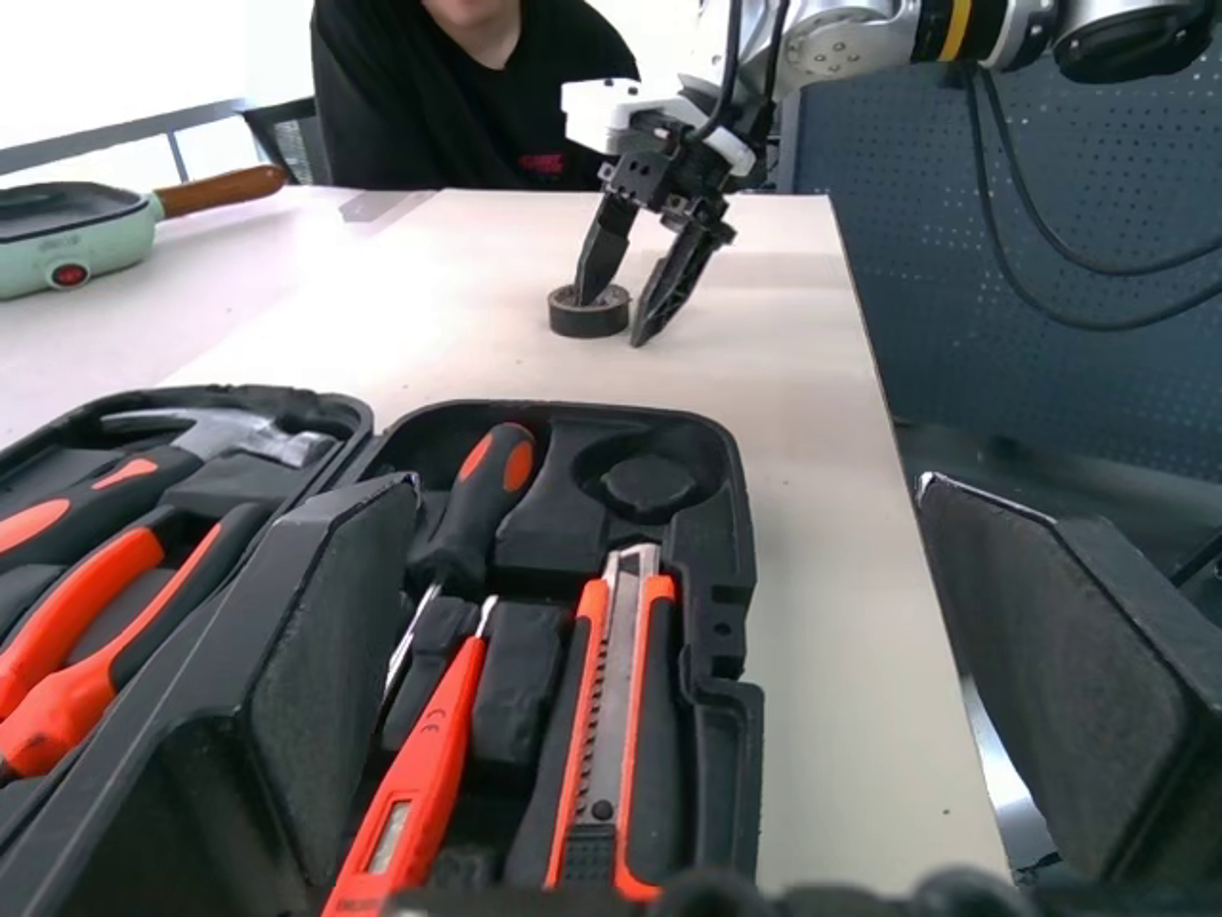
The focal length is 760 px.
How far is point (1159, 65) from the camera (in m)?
0.340
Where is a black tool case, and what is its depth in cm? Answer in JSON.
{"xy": [218, 791], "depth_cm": 6.0}
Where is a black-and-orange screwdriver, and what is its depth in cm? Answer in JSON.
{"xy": [396, 845], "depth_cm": 15.9}
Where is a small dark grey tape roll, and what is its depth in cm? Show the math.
Position in the image: (600, 319)
Edges: (548, 311), (629, 311)
Size in the image = 629 - 548 = 81 px
Physical size ≈ 4.8 cm
Depth = focal length × physical size / size in the image = 760 × 4.8 / 81 = 45.0 cm
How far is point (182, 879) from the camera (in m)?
0.058
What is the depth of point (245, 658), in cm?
6.1
